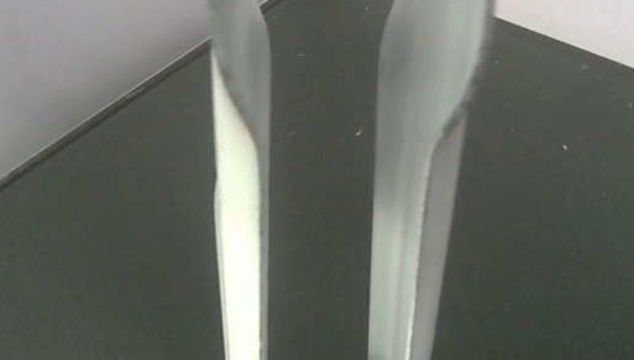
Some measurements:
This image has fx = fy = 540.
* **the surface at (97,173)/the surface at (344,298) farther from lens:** The surface at (97,173).
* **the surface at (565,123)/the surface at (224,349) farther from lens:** The surface at (565,123).
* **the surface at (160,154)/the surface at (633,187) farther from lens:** The surface at (160,154).
